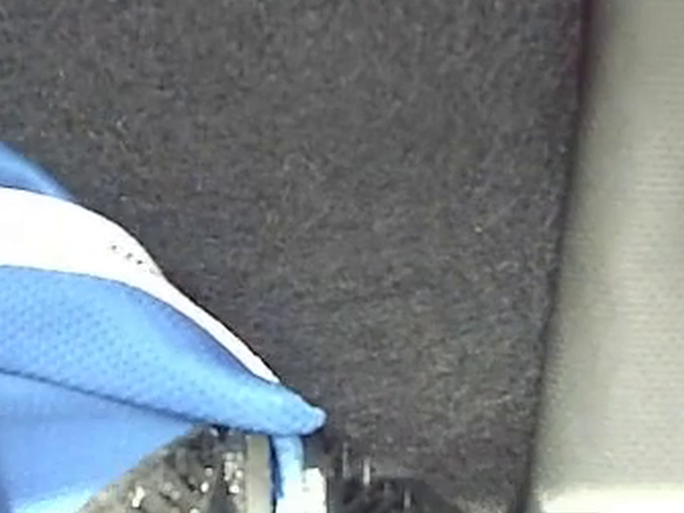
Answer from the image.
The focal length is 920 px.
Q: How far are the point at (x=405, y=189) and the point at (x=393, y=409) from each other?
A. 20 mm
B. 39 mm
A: B
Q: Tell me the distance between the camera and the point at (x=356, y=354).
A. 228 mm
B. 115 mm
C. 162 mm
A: C
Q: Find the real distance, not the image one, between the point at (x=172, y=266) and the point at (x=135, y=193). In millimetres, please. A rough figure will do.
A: 14 mm
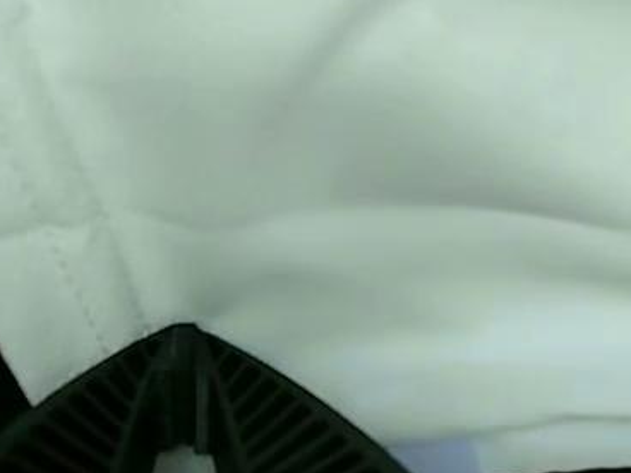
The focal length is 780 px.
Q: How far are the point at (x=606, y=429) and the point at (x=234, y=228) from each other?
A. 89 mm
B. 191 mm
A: A
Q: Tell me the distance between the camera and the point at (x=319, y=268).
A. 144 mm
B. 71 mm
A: A
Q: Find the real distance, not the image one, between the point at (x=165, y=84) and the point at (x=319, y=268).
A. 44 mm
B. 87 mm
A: A
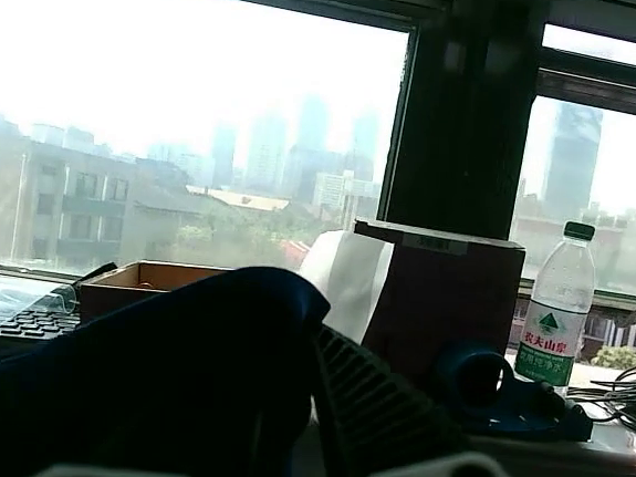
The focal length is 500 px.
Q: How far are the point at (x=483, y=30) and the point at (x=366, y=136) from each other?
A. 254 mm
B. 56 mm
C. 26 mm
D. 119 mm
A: A
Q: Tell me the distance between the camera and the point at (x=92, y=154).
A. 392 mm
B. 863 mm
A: B
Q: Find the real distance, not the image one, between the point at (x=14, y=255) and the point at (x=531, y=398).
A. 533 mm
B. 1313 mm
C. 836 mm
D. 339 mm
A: C
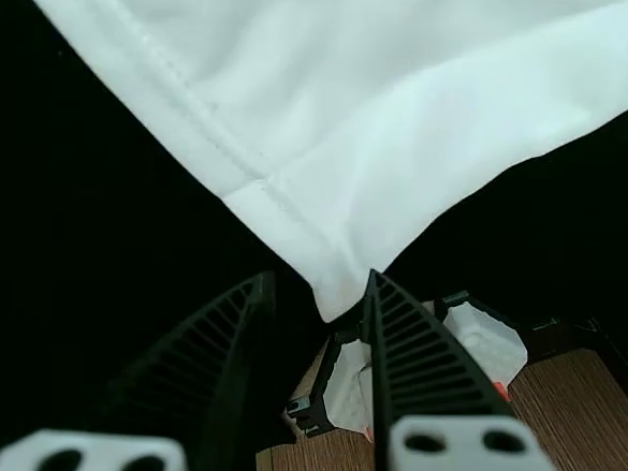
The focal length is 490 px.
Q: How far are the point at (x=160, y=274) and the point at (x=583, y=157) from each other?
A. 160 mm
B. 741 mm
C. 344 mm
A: A
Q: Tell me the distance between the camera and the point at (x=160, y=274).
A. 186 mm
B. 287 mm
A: A
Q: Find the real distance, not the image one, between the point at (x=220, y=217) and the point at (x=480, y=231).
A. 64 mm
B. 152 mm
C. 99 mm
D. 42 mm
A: C
